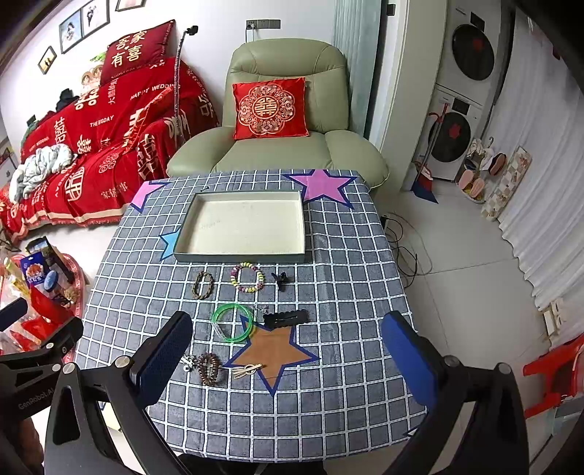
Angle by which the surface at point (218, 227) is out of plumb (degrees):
88
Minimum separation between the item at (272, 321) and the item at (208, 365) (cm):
10.7
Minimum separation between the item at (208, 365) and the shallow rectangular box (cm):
19.3
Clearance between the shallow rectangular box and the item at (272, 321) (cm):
10.5
